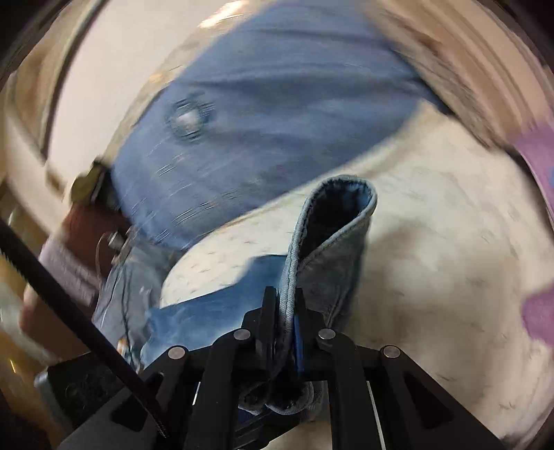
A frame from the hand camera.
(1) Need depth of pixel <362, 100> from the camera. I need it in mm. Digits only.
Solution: 314
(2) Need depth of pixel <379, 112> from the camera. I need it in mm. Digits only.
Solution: 313
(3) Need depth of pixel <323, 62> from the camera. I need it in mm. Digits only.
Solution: 298
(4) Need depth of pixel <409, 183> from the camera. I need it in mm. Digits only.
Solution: 274
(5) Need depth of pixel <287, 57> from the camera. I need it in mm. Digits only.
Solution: 314
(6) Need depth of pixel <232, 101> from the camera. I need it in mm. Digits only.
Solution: 401
